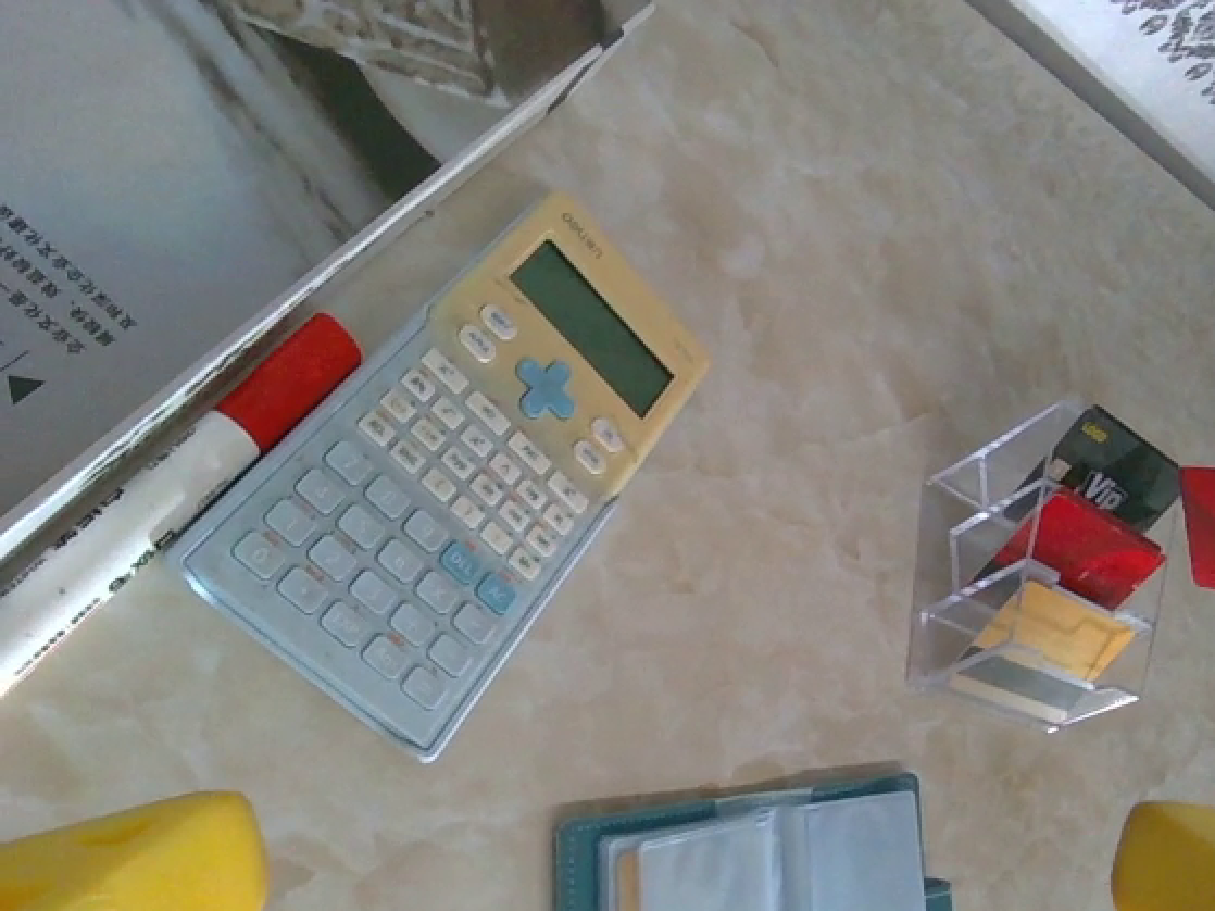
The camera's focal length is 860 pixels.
**Question:** If you packed items into a bag while scanning the picture left to right, would the red credit card at (1103,559) go in after the silver-gold pocket calculator at (394,548)?
**Answer:** Yes.

**Question:** Told to pick the object farther left in the photo, which should the robot choose: the silver-gold pocket calculator at (394,548) or the red credit card at (1103,559)?
**Answer:** The silver-gold pocket calculator.

**Question:** Would a student be correct in claiming the camera is closer to the red credit card at (1103,559) than to the silver-gold pocket calculator at (394,548)?
**Answer:** No.

